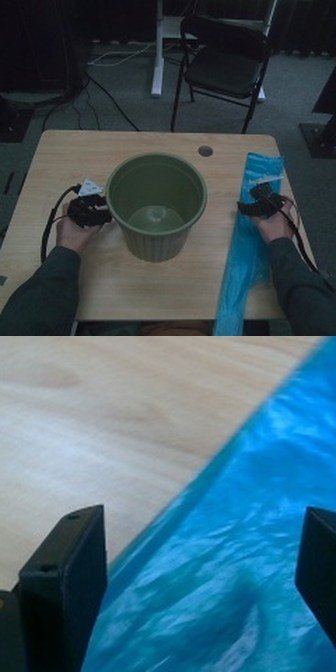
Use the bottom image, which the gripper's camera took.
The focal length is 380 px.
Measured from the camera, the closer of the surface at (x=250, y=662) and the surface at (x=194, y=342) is the surface at (x=250, y=662).
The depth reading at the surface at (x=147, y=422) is 15 cm.
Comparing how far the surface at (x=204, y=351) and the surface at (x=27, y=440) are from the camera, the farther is the surface at (x=204, y=351).
